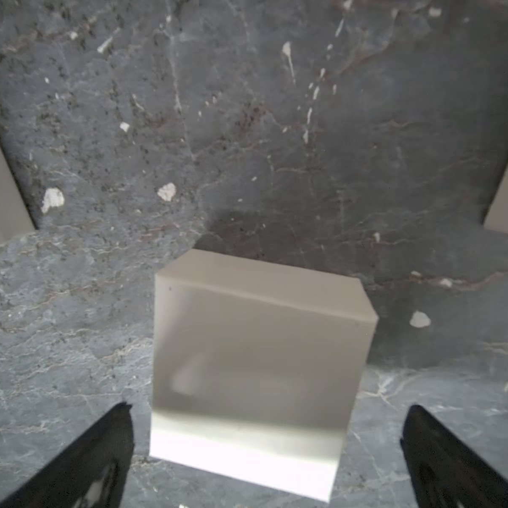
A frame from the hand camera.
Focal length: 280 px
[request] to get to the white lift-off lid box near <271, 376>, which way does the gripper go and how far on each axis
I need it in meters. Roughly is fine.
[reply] left: 0.00, up: 0.02, back: 0.00
